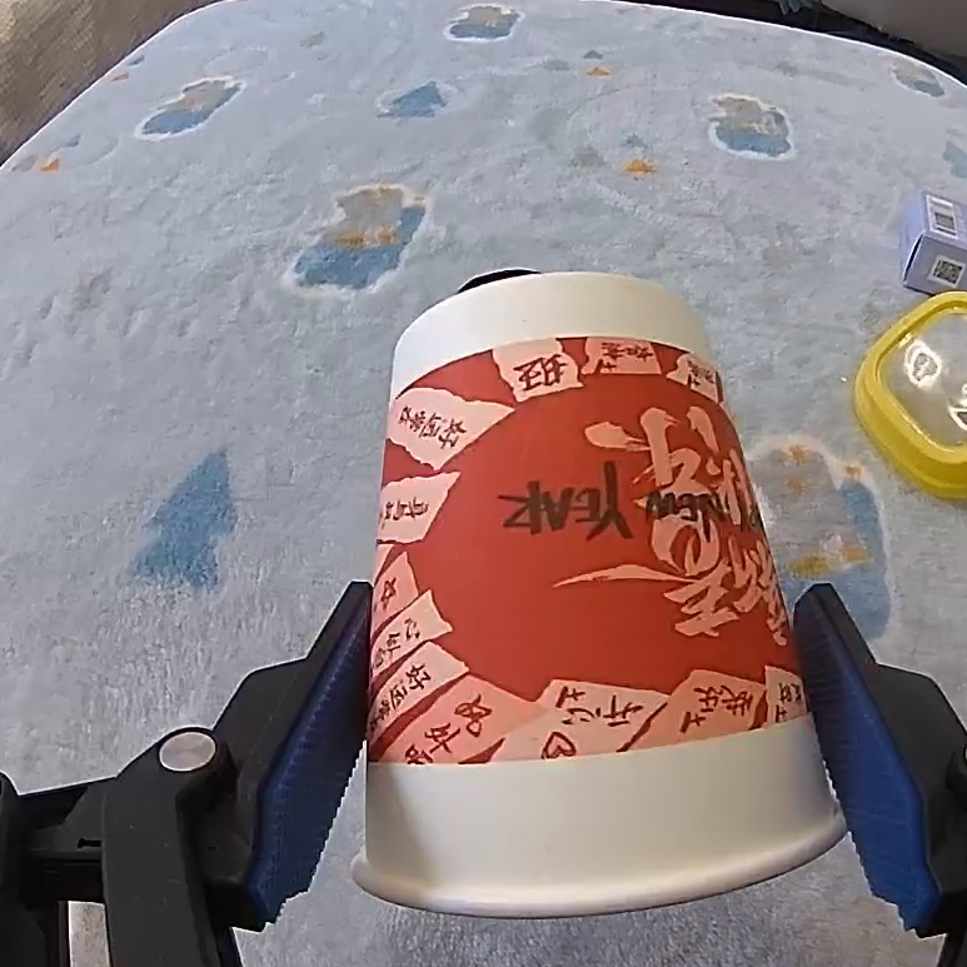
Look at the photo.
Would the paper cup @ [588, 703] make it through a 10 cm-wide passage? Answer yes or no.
Yes

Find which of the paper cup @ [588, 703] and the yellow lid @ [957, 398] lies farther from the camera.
The yellow lid

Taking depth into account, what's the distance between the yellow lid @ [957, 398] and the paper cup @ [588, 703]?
0.216 m

